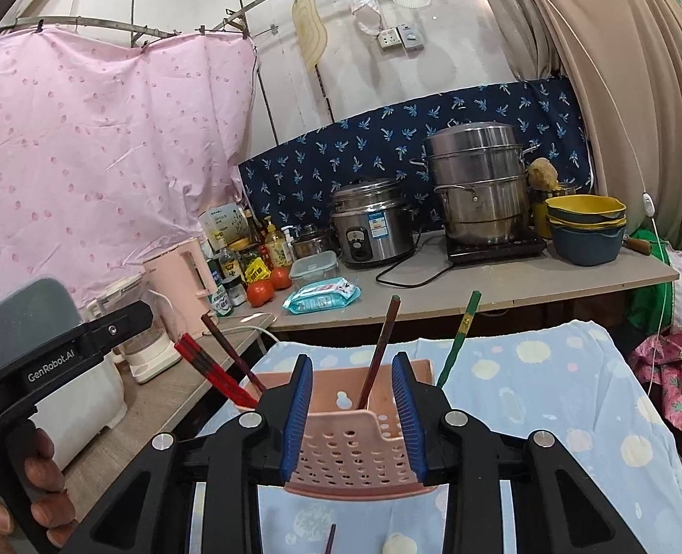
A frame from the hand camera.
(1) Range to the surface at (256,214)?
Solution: 132.3 cm
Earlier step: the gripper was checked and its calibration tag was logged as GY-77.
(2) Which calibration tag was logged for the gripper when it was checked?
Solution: The gripper's calibration tag was logged as GY-77.
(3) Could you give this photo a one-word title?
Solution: Kitchen
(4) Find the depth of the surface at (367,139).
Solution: 104.6 cm
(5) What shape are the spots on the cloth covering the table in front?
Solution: Round
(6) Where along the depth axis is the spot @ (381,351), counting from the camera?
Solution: 26.1 cm
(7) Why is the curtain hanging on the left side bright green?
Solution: It's pink, not green.
